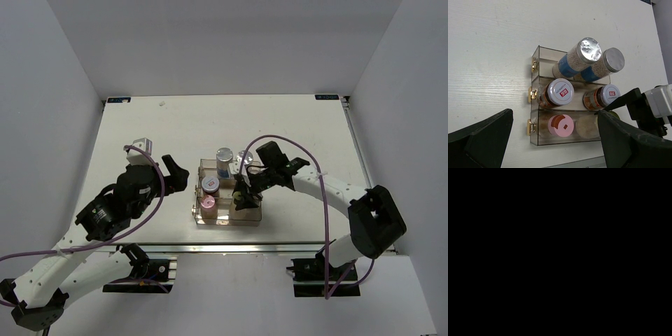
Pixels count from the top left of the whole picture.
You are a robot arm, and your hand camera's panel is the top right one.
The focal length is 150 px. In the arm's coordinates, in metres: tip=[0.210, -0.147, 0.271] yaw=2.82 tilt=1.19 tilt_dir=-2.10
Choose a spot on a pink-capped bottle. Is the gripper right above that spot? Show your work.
Pink-capped bottle: at (561, 124)
Going straight down, the gripper lands at: (509, 125)
Offset right in the picture ≈ 0.085 m
Offset up in the picture ≈ 0.000 m
Picture right, in the arm's axes = (cos(yaw), sin(yaw)) = (cos(2.82), sin(2.82)) = (-0.949, 0.316)
Picture up, in the arm's axes = (-sin(yaw), cos(yaw)) = (-0.316, -0.949)
Move = offset right × picture right + offset up × picture up = 0.085 × (-0.949, 0.316) + 0.000 × (-0.316, -0.949) = (-0.081, 0.027) m
New position = tip + move = (0.210, -0.147) + (-0.081, 0.027) = (0.129, -0.120) m
Distance to move = √((-0.081)² + 0.027²) = 0.085 m
Lined up (within 0.02 m)? 0.085 ≥ 0.02, so no
